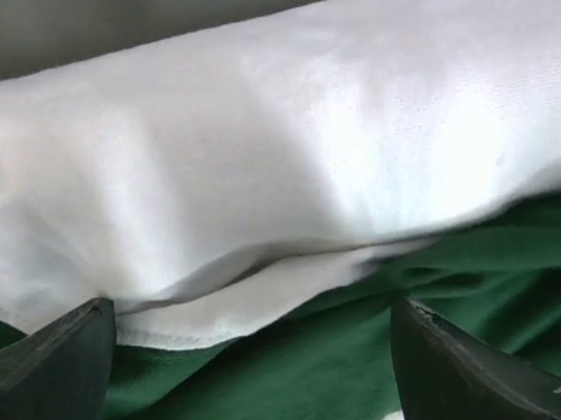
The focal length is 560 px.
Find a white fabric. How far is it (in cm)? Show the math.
Position in the image: (208, 178)
Opposite edges: (230, 26), (287, 309)
Size in the image = √((287 - 230)² + (309 - 26)²) = 289 px
Actual size ≈ 6.8 cm
Distance from the camera = focal length × actual size / size in the image = 560 × 6.8 / 289 = 13.2 cm
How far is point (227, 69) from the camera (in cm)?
12.0
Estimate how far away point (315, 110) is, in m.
0.119
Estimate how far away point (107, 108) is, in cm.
11.9
